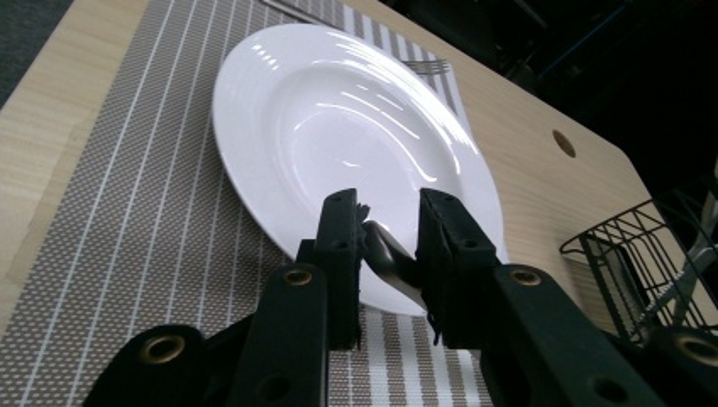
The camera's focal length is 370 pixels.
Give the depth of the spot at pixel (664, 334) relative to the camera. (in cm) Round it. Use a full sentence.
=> In this image, the depth of the spot at pixel (664, 334) is roughly 6 cm.
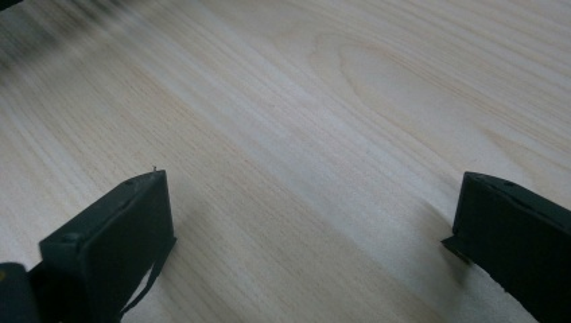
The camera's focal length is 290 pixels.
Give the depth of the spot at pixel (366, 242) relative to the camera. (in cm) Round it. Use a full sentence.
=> In this image, the depth of the spot at pixel (366, 242) is roughly 10 cm.
